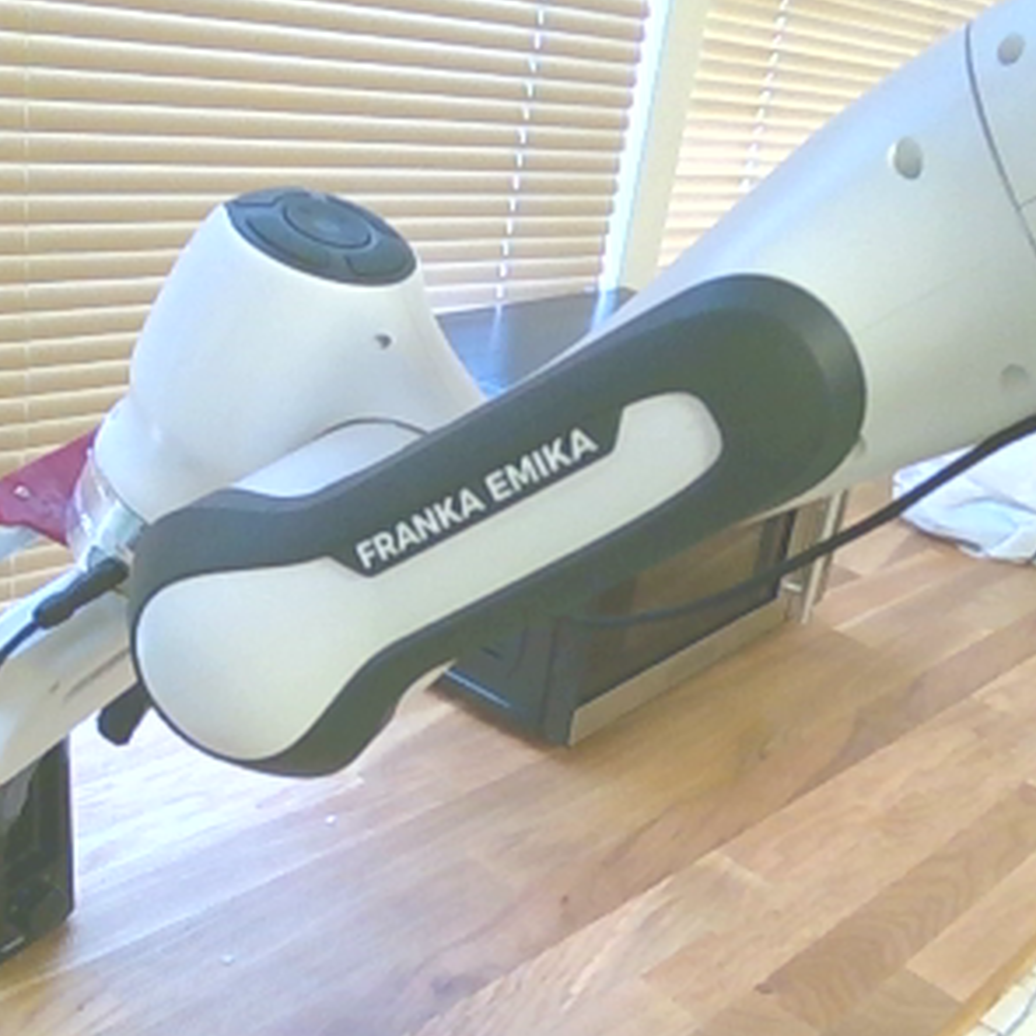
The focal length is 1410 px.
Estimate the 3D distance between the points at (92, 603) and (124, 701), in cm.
17.0
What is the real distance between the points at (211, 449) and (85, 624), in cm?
9.9
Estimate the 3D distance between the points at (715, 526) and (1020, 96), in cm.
12.8
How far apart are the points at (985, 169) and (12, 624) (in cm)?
38.6
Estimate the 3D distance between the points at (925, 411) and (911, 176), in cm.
5.9
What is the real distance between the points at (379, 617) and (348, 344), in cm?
12.3
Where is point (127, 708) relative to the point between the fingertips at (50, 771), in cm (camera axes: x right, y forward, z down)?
3.5, 1.4, -3.1
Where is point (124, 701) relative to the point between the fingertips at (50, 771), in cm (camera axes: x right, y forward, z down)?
3.3, 1.3, -3.4
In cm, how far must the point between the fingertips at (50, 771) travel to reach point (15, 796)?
6.9
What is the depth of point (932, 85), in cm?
35.9
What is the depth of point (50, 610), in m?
0.531
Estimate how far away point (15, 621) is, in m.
0.542
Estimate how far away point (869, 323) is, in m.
0.358
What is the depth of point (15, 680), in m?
0.537
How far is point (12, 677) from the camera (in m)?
0.537
